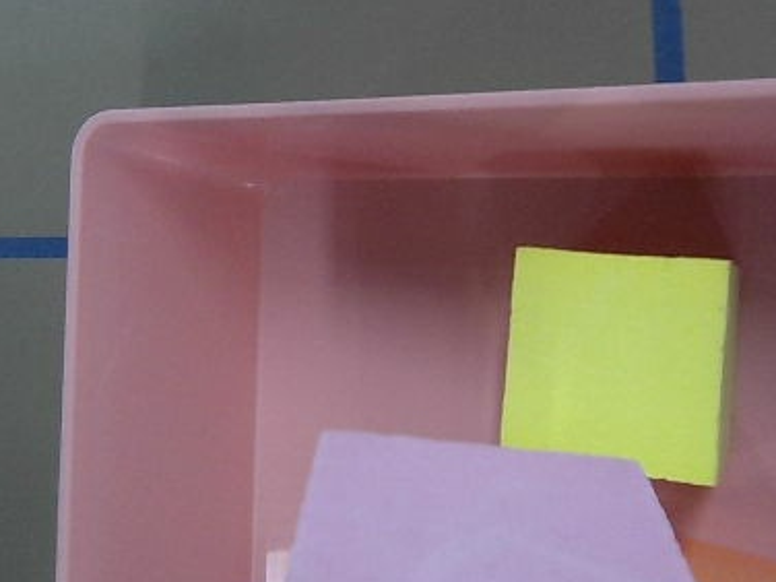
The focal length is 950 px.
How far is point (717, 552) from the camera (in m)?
0.307
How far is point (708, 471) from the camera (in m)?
0.257
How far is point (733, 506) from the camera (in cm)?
31.2
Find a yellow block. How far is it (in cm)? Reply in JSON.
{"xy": [618, 353], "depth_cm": 26.9}
